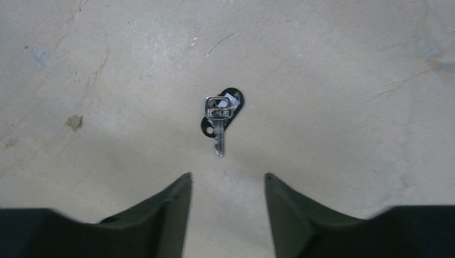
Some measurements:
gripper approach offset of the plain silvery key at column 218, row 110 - 3 inches
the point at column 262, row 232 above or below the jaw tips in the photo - below
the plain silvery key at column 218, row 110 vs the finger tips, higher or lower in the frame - higher
